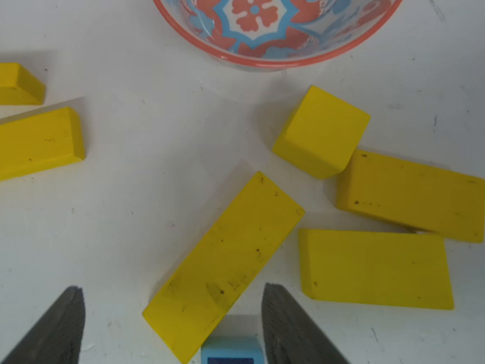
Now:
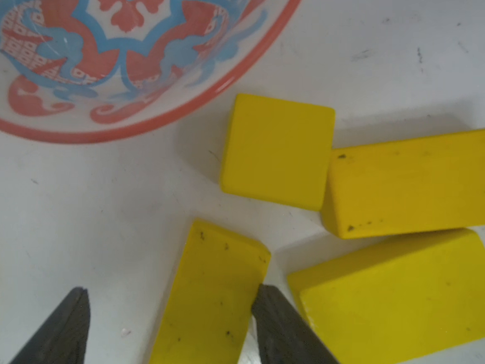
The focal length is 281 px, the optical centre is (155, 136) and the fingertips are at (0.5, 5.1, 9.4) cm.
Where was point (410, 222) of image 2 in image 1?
[398, 213]
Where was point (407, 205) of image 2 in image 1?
[399, 201]
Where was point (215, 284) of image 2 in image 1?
[260, 215]
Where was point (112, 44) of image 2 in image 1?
[232, 35]
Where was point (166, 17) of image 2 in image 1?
[273, 32]
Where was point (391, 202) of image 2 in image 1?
[388, 196]
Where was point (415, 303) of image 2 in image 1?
[387, 266]
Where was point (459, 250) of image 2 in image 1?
[427, 242]
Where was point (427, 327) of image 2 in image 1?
[391, 285]
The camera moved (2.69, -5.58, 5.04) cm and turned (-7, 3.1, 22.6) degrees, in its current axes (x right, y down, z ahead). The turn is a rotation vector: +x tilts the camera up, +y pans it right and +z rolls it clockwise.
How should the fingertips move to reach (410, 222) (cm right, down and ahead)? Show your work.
Same point in image 1: (398, 213)
Lens distortion: small
With the camera's turn undone = (398, 213) rotated by (7, -3.1, -22.6) degrees = (375, 85)
Shift in y = 85 − 222 = -137 px
Pixels from centre = 85 − 136 = -51 px
Depth = (focal length × move down − pixels from centre × move ahead) / shift = (281 × (-5.58) − (-51) × 5.04) / (-137) = (-1567.98 − (-257.04)) / (-137) = -1310.94 / (-137) = 9.6 cm
Right of the camera ≈ 8.7 cm
Down from the camera ≈ 2.7 cm
Offset = (right, down, depth) − fingertips = (8.7, 2.7, 9.6) − (0.5, 5.1, 9.4) = (8.2, -2.4, 0.2) cm
Would closing now pinch that exact spot? no
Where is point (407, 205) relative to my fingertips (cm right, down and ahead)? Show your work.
Same point in image 1: (399, 201)
Lens distortion: small
With the camera's turn undone = (399, 201) rotated by (7, -3.1, -22.6) degrees = (373, 74)
Shift in y = 74 − 205 = -131 px
Pixels from centre = 74 − 136 = -62 px
Depth = (focal length × move down − pixels from centre × move ahead) / shift = (281 × (-5.58) − (-62) × 5.04) / (-131) = (-1567.98 − (-312.48)) / (-131) = -1255.5 / (-131) = 9.6 cm
Right of the camera ≈ 8.6 cm
Down from the camera ≈ 2.2 cm
Offset = (right, down, depth) − fingertips = (8.6, 2.2, 9.6) − (0.5, 5.1, 9.4) = (8.1, -2.9, 0.2) cm
Would closing now pinch that exact spot? no
